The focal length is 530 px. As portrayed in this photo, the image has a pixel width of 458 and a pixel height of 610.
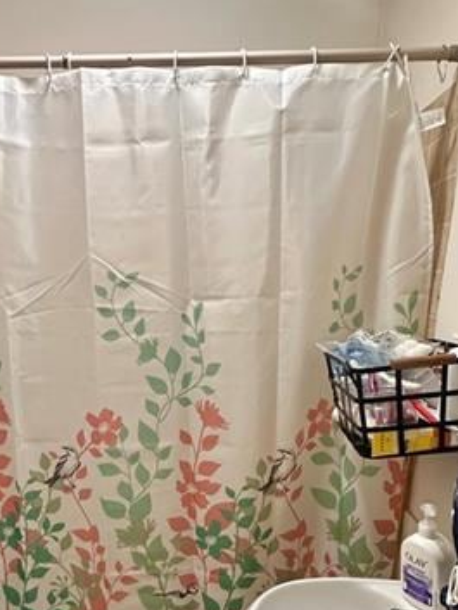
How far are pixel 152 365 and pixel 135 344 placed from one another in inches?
2.5

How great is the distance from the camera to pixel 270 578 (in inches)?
49.3

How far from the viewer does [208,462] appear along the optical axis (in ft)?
4.07

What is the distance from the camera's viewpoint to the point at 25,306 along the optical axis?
123 cm

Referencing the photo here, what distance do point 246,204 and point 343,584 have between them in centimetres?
83

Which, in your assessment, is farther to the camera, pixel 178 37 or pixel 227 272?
pixel 178 37

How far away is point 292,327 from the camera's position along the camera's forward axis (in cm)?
125

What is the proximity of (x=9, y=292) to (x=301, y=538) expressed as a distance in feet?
3.03

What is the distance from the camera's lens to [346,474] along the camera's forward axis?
1234mm

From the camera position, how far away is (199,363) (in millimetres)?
1238

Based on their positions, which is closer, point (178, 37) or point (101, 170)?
point (101, 170)

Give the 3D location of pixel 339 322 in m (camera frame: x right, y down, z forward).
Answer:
(0.25, 0.06, 1.27)

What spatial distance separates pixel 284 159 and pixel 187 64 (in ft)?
0.96

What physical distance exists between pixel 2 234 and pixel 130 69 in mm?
454

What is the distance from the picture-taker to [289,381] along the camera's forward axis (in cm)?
124

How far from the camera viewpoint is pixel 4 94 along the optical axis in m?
1.25

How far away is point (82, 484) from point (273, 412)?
51 cm

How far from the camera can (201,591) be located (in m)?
1.24

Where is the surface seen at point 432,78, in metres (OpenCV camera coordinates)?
(0.46, -0.49, 1.39)

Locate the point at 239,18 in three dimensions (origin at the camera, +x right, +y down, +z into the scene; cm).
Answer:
(2, -81, 177)
